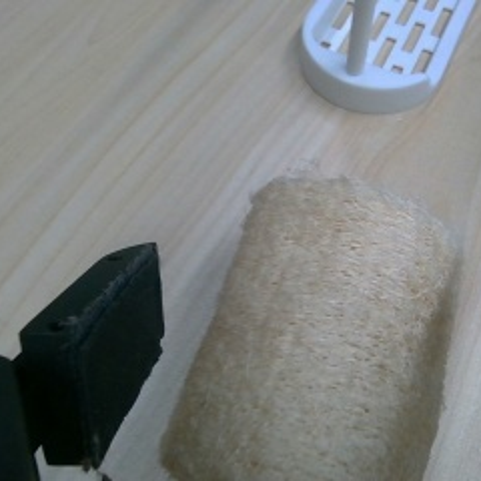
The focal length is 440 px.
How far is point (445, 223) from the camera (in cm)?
16.8
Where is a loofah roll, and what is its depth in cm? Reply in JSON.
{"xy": [309, 401], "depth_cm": 8.6}
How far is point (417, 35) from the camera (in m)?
0.21
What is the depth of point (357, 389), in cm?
8.9
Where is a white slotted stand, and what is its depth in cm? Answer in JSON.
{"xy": [365, 37], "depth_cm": 16.3}
